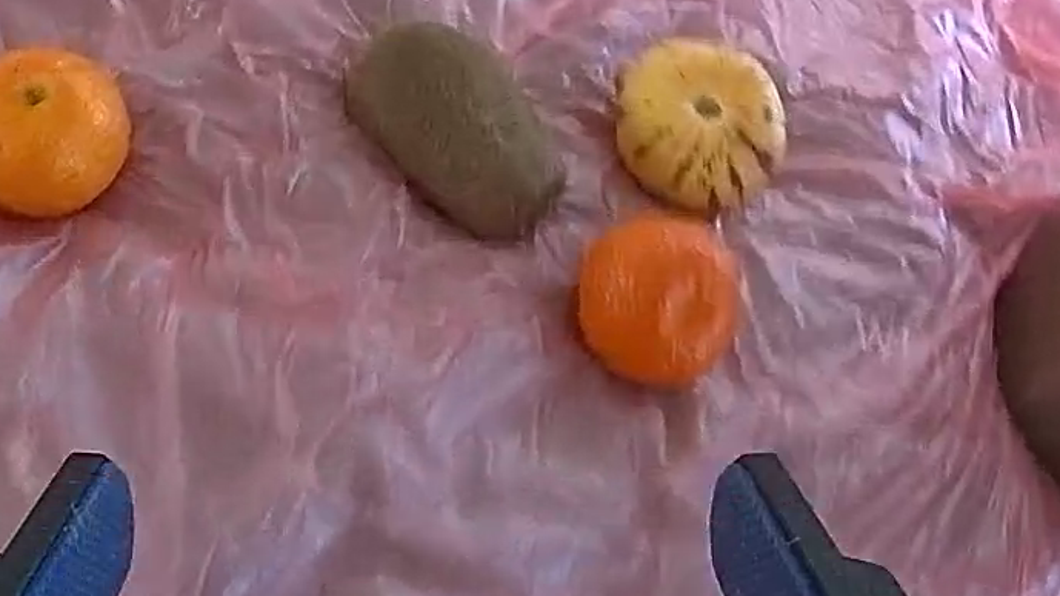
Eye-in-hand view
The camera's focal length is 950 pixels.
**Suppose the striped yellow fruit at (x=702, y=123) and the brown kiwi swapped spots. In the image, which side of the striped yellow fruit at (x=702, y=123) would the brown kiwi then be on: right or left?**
Right.

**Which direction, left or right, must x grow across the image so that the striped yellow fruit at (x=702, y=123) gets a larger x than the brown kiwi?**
Right.

